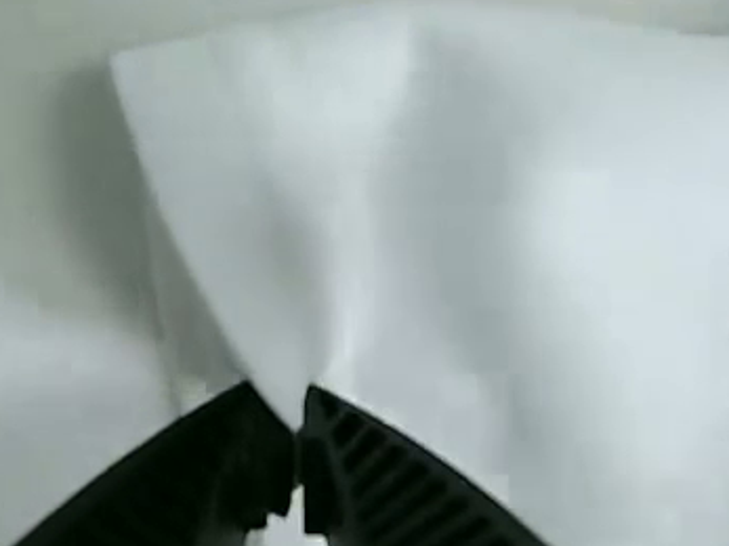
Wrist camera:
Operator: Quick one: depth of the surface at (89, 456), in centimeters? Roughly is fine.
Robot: 15 centimeters
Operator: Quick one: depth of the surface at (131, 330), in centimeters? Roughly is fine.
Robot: 14 centimeters
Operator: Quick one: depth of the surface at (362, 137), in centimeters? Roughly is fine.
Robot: 13 centimeters
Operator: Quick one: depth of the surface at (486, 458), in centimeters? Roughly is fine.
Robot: 15 centimeters
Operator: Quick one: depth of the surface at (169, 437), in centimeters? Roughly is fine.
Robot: 12 centimeters
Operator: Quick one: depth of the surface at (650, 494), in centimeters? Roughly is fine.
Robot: 16 centimeters
